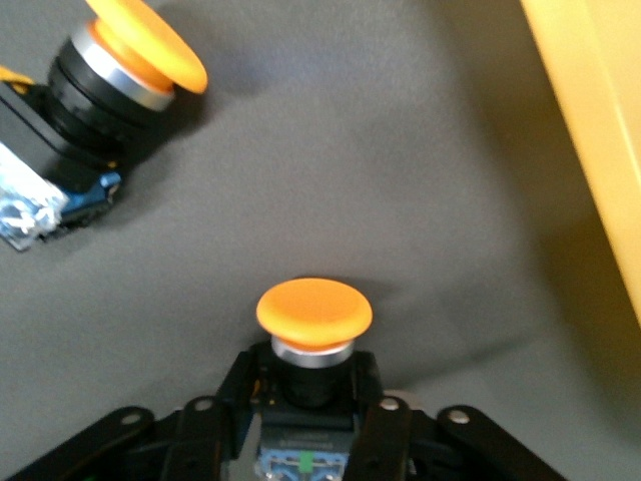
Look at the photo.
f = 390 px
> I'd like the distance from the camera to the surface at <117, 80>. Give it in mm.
102 millimeters
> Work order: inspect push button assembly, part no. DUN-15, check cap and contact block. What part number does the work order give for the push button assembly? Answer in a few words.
DUN-15
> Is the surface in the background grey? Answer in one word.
Yes
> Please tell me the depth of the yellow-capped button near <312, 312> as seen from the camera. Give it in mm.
130 millimeters
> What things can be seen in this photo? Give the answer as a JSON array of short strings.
["push button with a yellow-orange cap in the gripper", "push button with a yellow-orange cap at the upper left", "black gripper fingers", "yellow object at the right edge", "grey surface"]
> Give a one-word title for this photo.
Buttons
